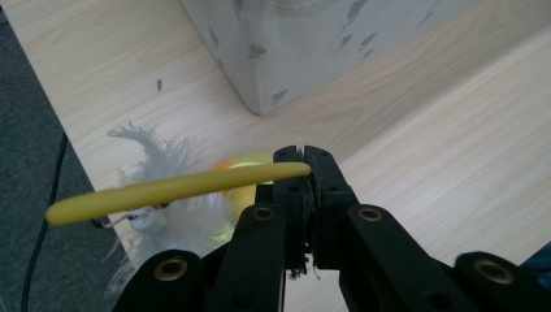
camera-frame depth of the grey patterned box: 20cm
